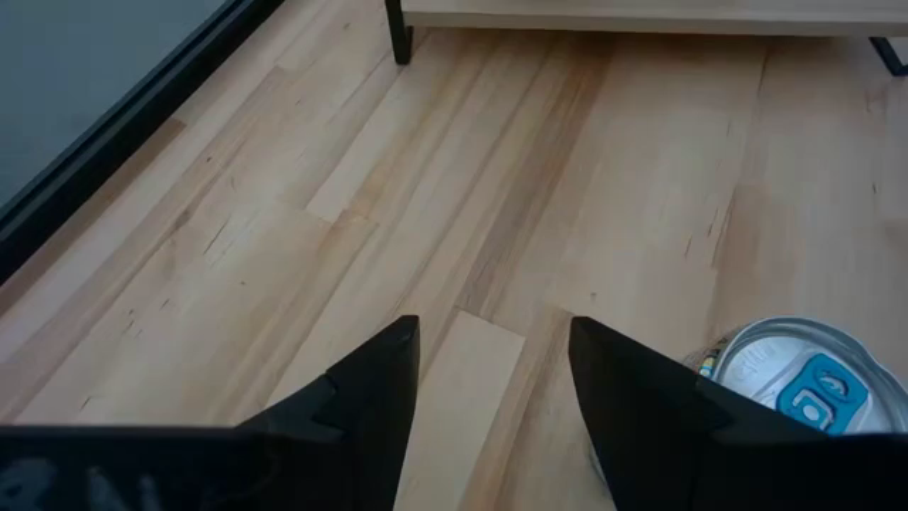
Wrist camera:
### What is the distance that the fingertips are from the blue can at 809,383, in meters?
0.080 m

